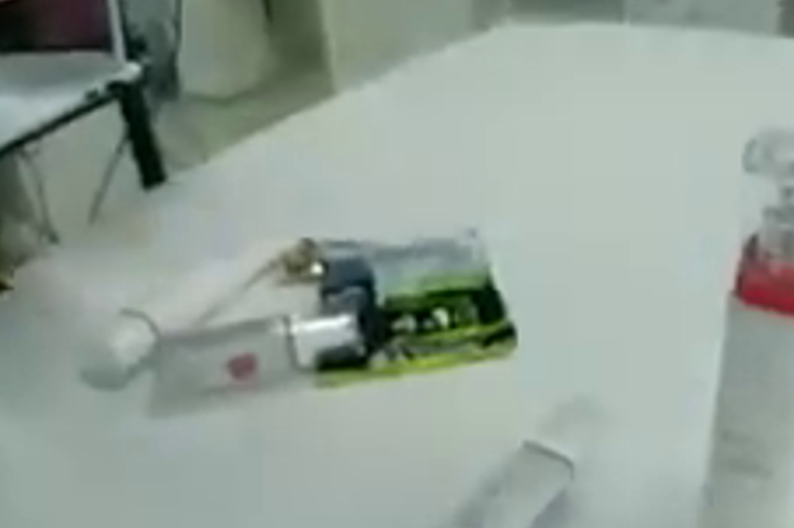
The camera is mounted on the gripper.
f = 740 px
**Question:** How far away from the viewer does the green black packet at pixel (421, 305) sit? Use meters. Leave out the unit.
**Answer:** 0.472

